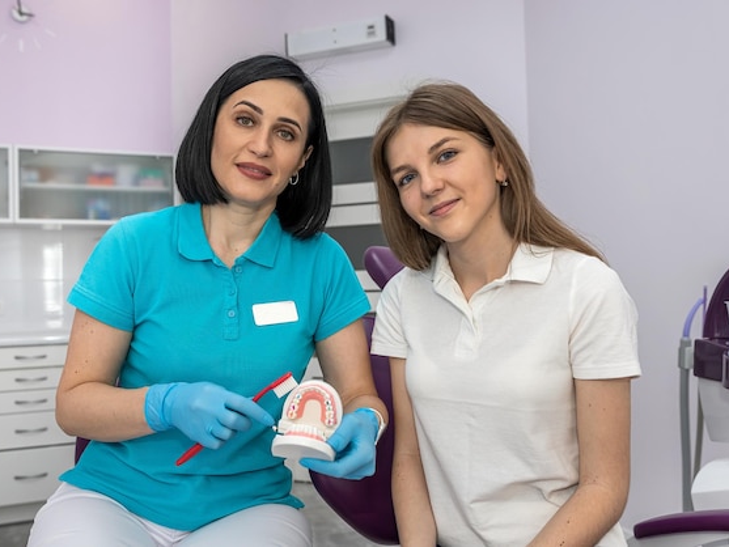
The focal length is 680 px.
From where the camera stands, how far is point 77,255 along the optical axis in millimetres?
3914

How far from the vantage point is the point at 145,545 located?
3.71 feet

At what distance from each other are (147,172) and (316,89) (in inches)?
108

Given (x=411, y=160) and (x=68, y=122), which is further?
(x=68, y=122)

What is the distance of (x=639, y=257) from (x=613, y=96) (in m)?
0.67

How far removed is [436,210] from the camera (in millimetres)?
1167

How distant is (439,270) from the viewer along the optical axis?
4.15 feet

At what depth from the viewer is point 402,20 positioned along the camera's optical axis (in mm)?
3764

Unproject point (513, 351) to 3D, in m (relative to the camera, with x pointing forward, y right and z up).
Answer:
(1.13, 0.25, -0.13)

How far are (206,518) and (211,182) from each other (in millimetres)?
636

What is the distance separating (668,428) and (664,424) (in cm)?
2

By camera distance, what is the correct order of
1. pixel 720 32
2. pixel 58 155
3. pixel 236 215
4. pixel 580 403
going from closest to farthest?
pixel 580 403 → pixel 236 215 → pixel 720 32 → pixel 58 155

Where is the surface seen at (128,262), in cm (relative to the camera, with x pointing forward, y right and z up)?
(125, -44, 2)

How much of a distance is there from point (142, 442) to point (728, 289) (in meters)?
1.35

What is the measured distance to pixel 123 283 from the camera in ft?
4.07

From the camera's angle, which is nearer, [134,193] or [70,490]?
[70,490]

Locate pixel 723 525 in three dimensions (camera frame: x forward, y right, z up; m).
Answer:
(0.95, 0.49, -0.35)

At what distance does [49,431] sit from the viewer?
3243 mm

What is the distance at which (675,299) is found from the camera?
250 cm

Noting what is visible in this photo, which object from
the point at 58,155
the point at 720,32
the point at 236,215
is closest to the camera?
the point at 236,215

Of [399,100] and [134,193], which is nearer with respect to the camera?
[399,100]

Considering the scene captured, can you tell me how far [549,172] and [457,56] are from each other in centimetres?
88

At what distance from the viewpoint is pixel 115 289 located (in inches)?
48.6
